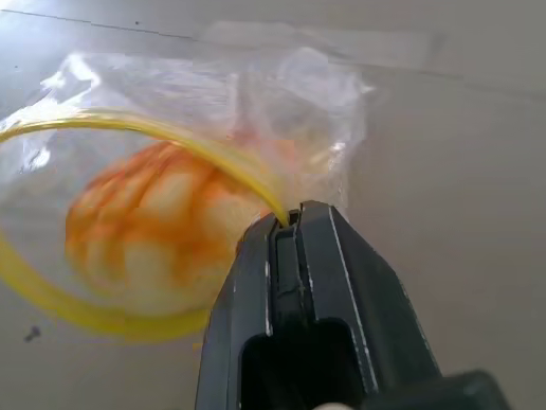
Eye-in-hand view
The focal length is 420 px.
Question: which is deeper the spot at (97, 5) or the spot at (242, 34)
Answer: The spot at (97, 5).

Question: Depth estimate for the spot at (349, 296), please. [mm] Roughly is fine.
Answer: 63 mm.

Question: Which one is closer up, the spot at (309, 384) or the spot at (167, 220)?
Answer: The spot at (309, 384).

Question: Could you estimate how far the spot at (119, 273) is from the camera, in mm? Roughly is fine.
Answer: 123 mm.

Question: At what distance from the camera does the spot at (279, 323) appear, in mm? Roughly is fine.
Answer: 65 mm.

